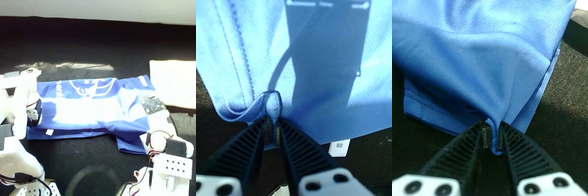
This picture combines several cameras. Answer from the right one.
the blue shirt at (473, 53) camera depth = 13.2 cm.
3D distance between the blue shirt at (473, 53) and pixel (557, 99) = 10.0 cm.
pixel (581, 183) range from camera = 19.6 cm.
